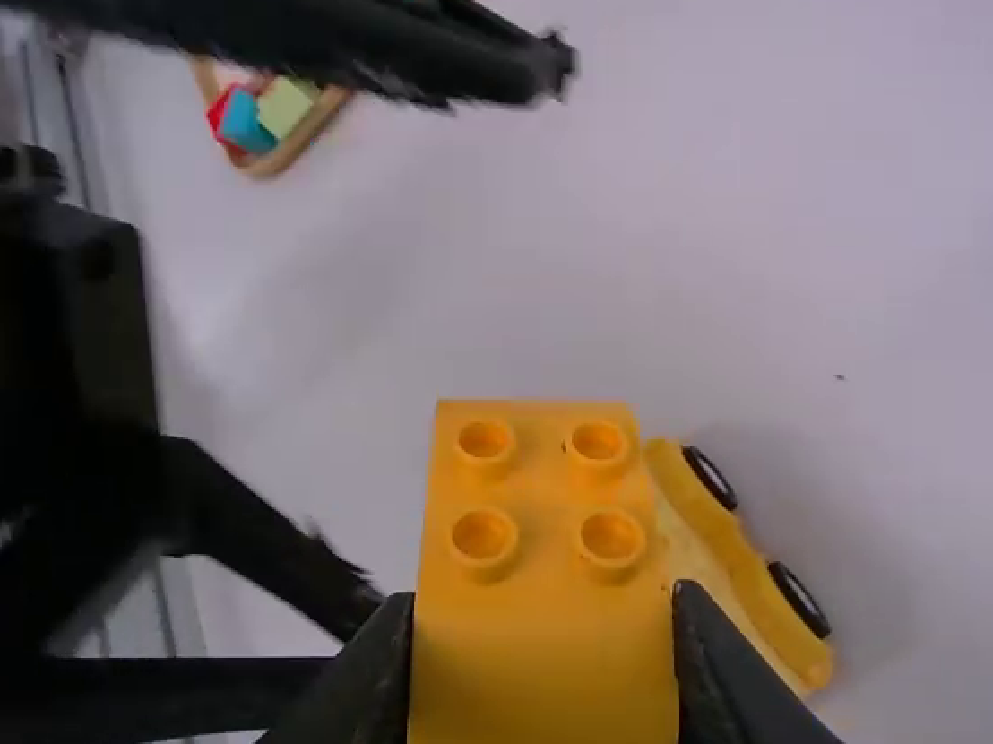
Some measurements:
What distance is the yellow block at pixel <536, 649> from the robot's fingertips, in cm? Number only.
1.3
